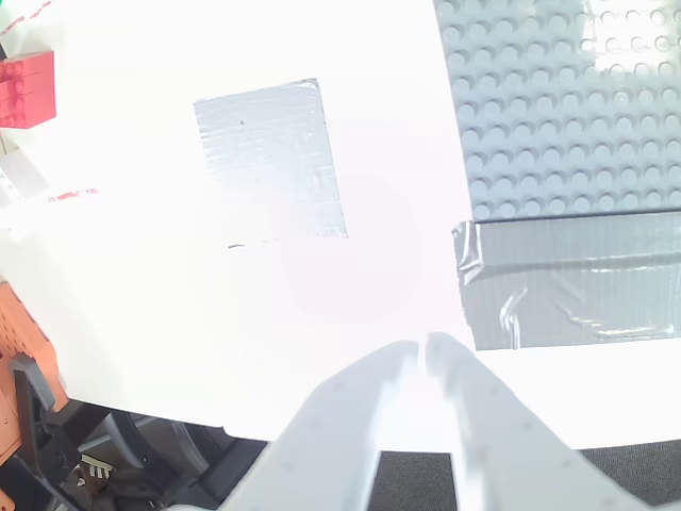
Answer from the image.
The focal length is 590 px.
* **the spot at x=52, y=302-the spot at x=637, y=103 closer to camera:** The spot at x=637, y=103
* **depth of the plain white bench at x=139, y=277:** 25cm
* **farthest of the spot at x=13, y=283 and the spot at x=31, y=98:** The spot at x=13, y=283
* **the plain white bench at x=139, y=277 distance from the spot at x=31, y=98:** 10cm
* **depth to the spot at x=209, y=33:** 19cm
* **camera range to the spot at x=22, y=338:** 28cm
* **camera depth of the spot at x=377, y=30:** 17cm
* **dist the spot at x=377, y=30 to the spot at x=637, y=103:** 8cm
